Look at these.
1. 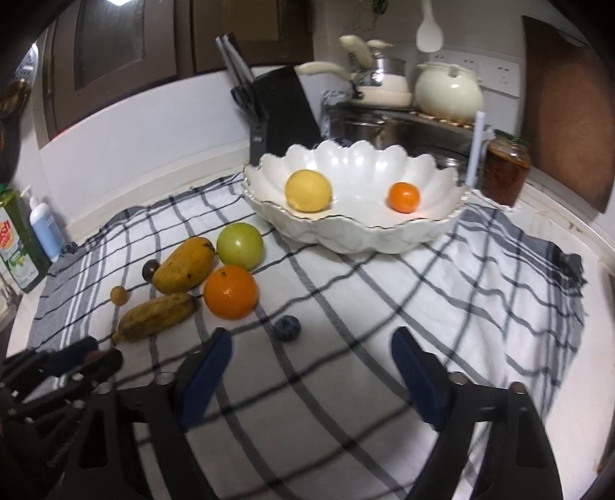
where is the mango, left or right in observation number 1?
left
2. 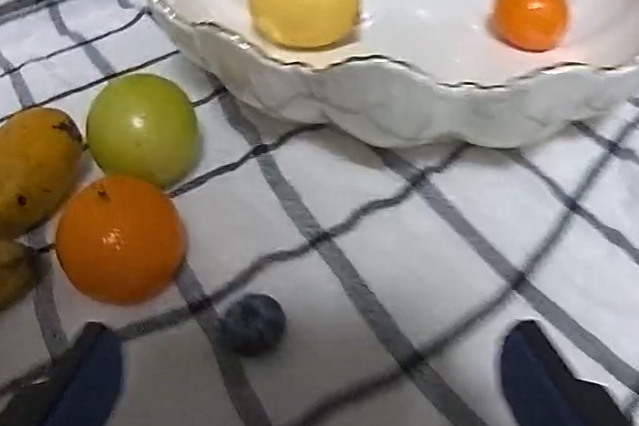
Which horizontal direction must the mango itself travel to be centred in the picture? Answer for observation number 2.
right
